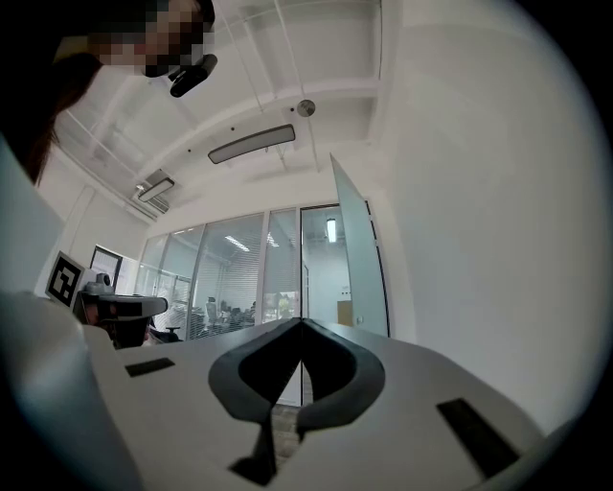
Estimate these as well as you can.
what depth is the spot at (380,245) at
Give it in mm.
Approx. 1503 mm.
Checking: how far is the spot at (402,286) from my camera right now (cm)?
Approx. 129.7 cm.
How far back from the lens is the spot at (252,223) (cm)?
Approx. 197.4 cm.
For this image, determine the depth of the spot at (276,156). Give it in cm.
Approx. 248.2 cm.
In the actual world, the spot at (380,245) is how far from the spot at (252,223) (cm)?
Approx. 168.3 cm.
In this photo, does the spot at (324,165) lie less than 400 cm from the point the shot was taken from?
Yes.
